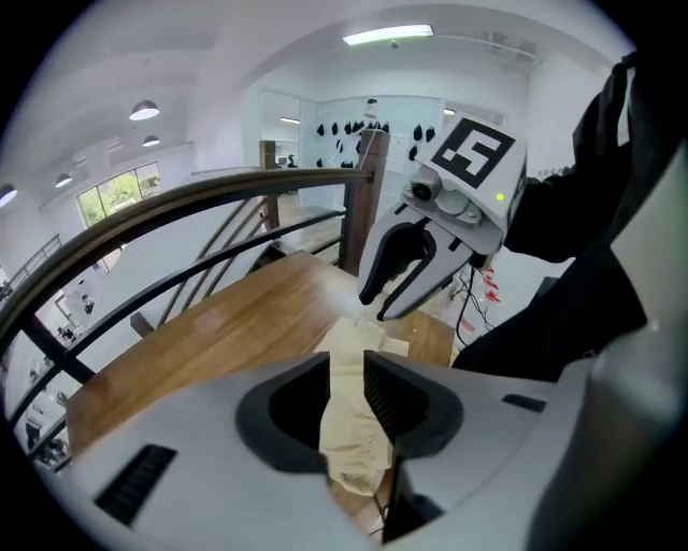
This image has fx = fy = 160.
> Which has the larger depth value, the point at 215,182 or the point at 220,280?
the point at 220,280
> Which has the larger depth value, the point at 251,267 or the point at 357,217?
the point at 251,267
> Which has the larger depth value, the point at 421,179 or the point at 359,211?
the point at 359,211
